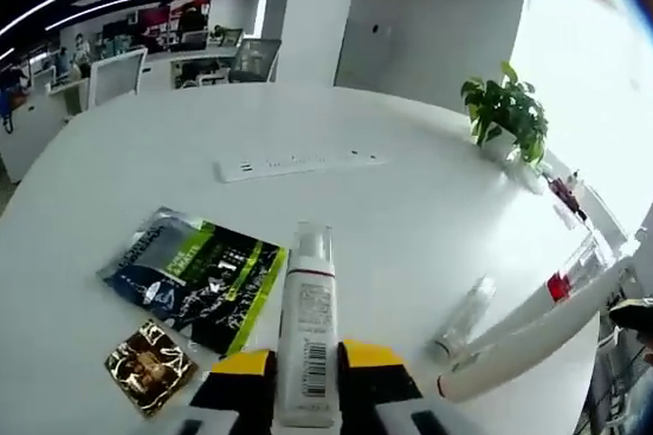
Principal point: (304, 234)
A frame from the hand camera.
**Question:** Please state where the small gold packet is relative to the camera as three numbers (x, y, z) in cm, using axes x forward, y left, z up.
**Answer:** (14.2, 11.3, -10.3)

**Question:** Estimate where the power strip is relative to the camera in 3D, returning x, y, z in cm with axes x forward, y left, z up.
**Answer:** (36.7, 0.6, 9.9)

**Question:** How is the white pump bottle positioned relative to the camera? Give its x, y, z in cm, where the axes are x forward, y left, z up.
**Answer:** (10.6, -0.3, -4.8)

